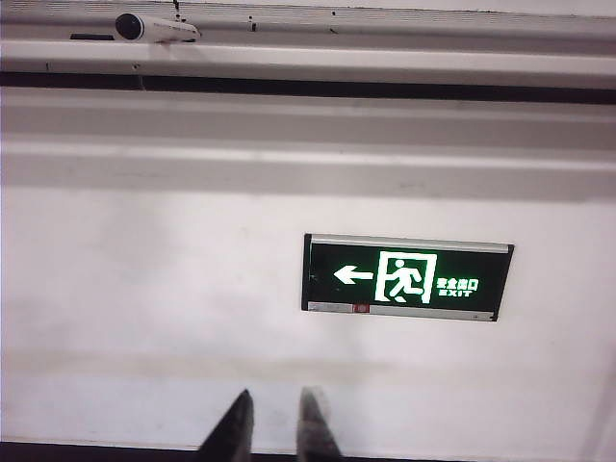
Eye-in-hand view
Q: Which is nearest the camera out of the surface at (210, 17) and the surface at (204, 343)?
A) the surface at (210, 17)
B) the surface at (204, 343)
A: A) the surface at (210, 17)
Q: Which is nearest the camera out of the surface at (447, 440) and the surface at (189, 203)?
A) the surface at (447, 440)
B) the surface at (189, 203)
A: B) the surface at (189, 203)
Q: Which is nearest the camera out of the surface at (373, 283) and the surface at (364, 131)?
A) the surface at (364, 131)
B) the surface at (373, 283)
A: A) the surface at (364, 131)
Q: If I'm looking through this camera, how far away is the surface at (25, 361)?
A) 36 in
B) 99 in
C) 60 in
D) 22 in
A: A) 36 in
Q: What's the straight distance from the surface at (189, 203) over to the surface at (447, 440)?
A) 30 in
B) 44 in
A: A) 30 in
